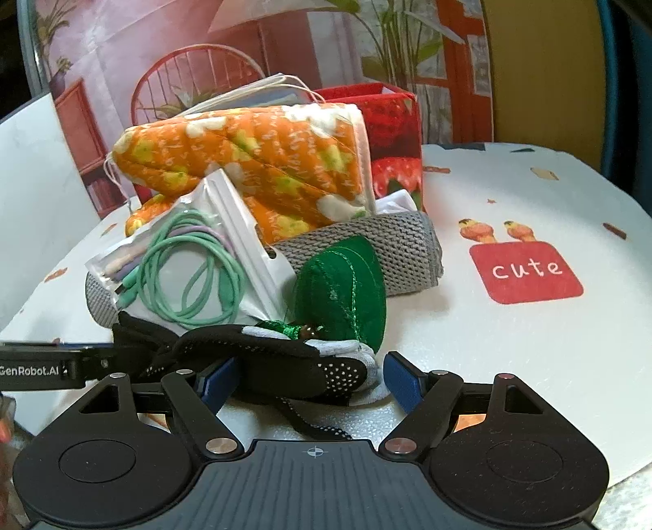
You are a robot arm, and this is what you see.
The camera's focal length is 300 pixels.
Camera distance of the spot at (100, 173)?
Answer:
30.7 inches.
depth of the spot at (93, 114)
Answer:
25.3 inches.
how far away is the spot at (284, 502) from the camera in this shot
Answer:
1.6 inches.
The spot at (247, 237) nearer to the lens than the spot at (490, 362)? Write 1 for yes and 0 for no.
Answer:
0
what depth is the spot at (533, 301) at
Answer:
6.8 inches.
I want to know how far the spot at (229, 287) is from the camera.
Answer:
7.9 inches.
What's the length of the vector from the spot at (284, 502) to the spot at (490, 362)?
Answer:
6.0 inches.
